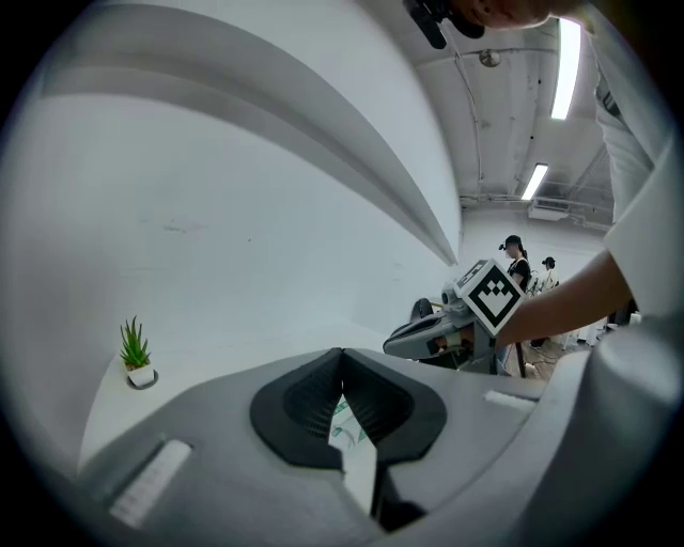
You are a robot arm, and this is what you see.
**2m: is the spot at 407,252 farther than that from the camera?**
No.

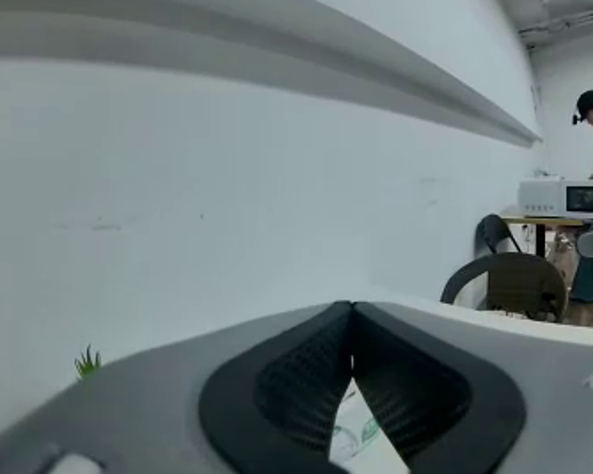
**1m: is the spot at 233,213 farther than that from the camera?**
No.

